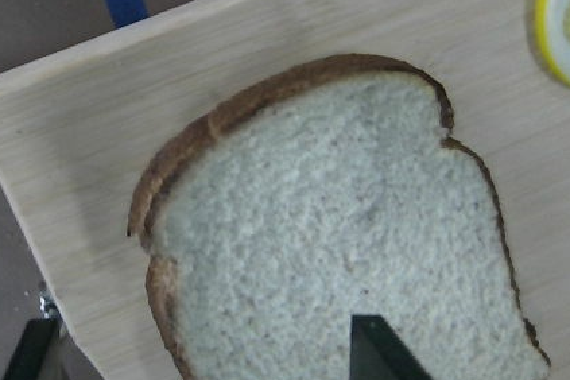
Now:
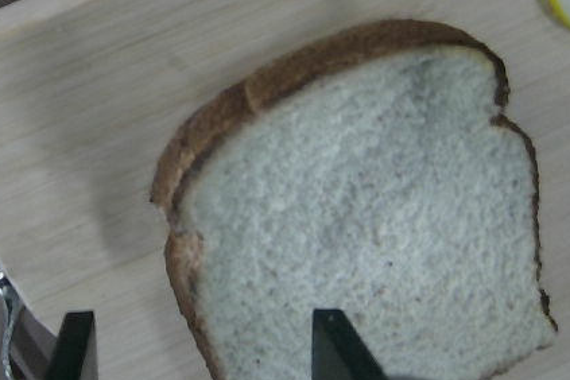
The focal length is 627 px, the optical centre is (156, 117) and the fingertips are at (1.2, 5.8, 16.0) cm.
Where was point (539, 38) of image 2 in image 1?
[539, 92]
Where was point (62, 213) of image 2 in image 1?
[110, 236]
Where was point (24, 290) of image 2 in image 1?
[68, 313]
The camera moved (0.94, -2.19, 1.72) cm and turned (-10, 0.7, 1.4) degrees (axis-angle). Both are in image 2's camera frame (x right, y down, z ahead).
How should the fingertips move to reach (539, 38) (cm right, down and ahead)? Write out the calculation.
Same point in image 1: (539, 92)
Lens distortion: small
With the camera's turn undone = (539, 92) rotated by (10, -0.7, -1.4) degrees = (535, -28)
Disparity in y = -28 − 38 = -66 px
Pixels from centre = -28 − 117 = -145 px
Depth = (focal length × move down − pixels from centre × move ahead) ÷ disparity = (627 × (-2.19) − (-145) × 1.72) ÷ (-66) = (-1373.13 − (-249.4)) ÷ (-66) = -1123.73 ÷ (-66) = 17.0 cm
Right of the camera = (x − centre x) × depth ÷ focal length = (539 − 156) × 17.0 ÷ 627 = 10.4 cm
Down from the camera = (y − centre y) × depth ÷ focal length = (38 − 117) × 17.0 ÷ 627 = -2.1 cm
Offset = (right, down, depth) − fingertips = (10.4, -2.1, 17.0) − (1.2, 5.8, 16.0) = (9.2, -7.9, 1.0) cm
Between the fingers? no
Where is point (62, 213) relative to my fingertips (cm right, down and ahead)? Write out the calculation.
Same point in image 1: (110, 236)
Lens distortion: small
With the camera's turn undone = (110, 236) rotated by (10, -0.7, -1.4) degrees = (105, 126)
Disparity in y = 126 − 213 = -87 px
Pixels from centre = 126 − 117 = 9 px
Depth = (focal length × move down − pixels from centre × move ahead) ÷ disparity = (627 × (-2.19) − 9 × 1.72) ÷ (-87) = (-1373.13 − 15.48) ÷ (-87) = -1388.61 ÷ (-87) = 16.0 cm
Right of the camera = (x − centre x) × depth ÷ focal length = (62 − 156) × 16.0 ÷ 627 = -2.4 cm
Down from the camera = (y − centre y) × depth ÷ focal length = (213 − 117) × 16.0 ÷ 627 = 2.4 cm
Offset = (right, down, depth) − fingertips = (-2.4, 2.4, 16.0) − (1.2, 5.8, 16.0) = (-3.6, -3.4, 0.0) cm
Between the fingers? no
